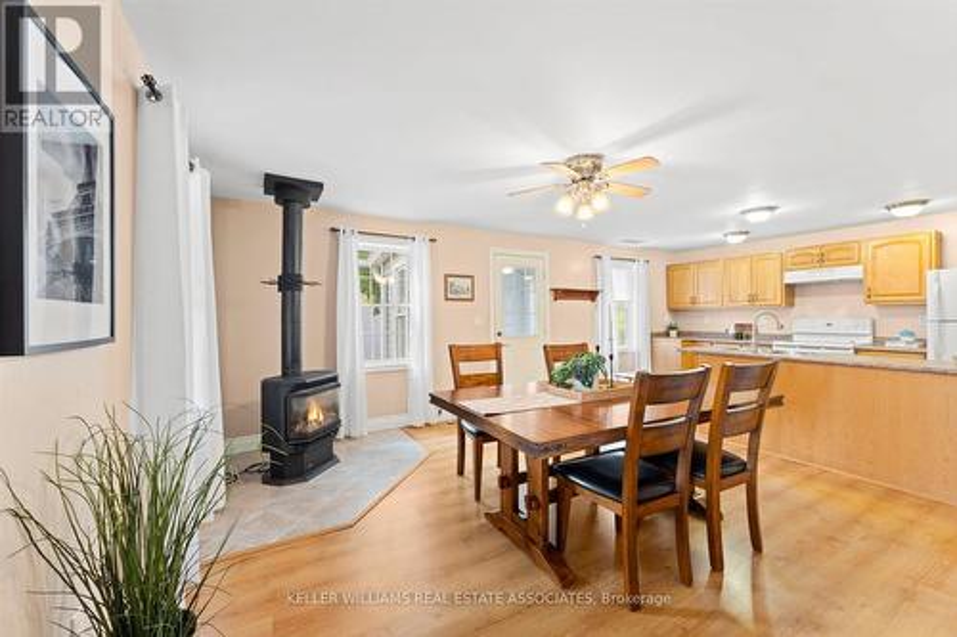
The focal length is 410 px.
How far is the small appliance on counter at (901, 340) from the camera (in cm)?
435.5
